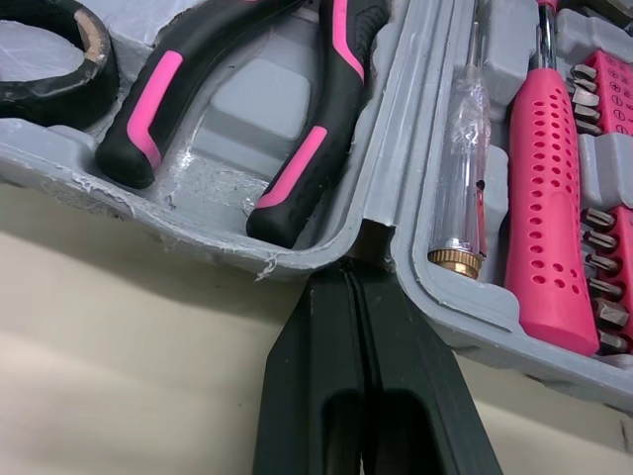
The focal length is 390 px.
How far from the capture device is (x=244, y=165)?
10.0cm

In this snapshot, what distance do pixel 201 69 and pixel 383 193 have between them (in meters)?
0.056

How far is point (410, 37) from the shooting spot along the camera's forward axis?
4.83 inches

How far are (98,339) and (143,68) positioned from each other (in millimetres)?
63

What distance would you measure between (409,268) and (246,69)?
71 mm

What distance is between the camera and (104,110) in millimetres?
93

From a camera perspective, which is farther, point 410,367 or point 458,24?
point 458,24

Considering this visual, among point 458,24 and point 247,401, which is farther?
point 458,24

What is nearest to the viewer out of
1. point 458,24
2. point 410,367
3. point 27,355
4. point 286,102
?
point 410,367

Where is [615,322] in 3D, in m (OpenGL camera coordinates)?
(0.079, -0.023, -0.100)

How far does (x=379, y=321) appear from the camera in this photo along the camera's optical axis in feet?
0.219

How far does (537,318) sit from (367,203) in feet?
0.158

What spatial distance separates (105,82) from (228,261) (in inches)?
2.13

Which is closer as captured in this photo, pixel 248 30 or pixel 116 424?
pixel 116 424

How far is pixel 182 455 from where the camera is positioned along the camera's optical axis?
0.079 m

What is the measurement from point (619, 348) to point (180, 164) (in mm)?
122

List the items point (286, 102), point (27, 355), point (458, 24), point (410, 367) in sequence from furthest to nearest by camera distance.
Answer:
point (458, 24) > point (286, 102) > point (27, 355) > point (410, 367)

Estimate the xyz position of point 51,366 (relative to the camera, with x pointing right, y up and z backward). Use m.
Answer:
(-0.055, -0.027, -0.079)

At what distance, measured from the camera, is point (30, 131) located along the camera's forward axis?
0.247 feet

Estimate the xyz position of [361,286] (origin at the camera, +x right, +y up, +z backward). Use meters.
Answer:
(0.009, -0.010, -0.078)

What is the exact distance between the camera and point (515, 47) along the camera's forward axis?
0.463 ft

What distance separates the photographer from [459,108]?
0.120 metres

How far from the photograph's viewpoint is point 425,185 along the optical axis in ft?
0.322
